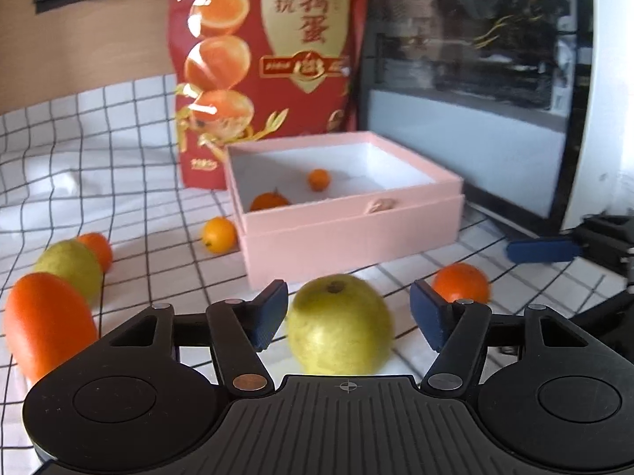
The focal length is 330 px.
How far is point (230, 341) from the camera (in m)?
0.075
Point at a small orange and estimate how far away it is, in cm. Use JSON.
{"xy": [219, 234], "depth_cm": 28.3}
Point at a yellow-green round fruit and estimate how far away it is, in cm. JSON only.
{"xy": [340, 324], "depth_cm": 14.9}
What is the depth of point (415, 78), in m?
0.473
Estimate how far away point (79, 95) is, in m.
0.343
